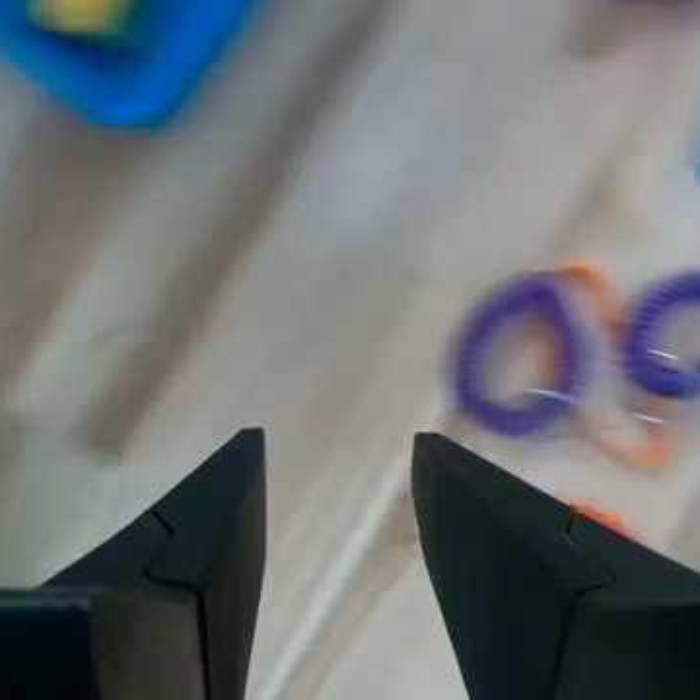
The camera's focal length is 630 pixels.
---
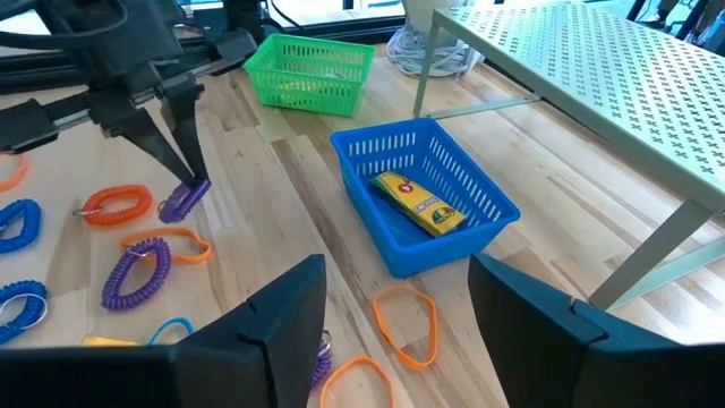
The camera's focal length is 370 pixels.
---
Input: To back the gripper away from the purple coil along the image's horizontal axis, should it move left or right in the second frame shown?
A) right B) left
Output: A
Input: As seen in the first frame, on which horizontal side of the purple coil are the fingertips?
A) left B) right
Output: A
